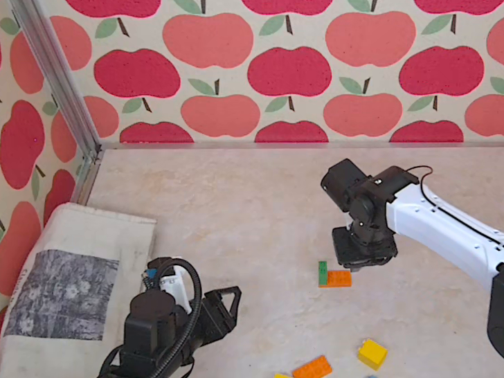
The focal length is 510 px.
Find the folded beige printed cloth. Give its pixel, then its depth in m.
(77, 282), 0.927 m
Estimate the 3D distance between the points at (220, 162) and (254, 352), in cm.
48.4
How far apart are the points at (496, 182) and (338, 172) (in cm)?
54.9
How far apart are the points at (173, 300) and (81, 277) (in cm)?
36.9
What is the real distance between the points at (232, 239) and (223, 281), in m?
0.10
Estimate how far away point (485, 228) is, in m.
0.60
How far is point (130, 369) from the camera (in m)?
0.64
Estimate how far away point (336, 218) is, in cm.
110.6
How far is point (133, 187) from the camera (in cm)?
116.8
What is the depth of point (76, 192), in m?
1.23
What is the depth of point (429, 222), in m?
0.63
